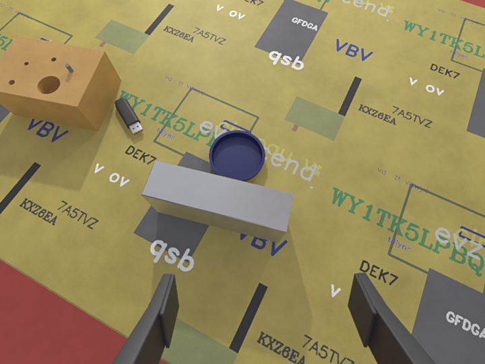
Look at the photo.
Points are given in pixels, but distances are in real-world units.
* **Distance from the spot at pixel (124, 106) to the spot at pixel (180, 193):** 160mm
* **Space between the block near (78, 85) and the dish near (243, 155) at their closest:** 137mm
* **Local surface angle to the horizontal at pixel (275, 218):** 0 deg
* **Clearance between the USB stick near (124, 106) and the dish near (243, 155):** 85mm
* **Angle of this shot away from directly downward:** 21 deg
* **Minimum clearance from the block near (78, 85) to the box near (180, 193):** 110mm
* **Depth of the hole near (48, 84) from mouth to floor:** 16mm
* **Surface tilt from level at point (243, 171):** 0 deg
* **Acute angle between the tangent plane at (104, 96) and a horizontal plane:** 90 deg
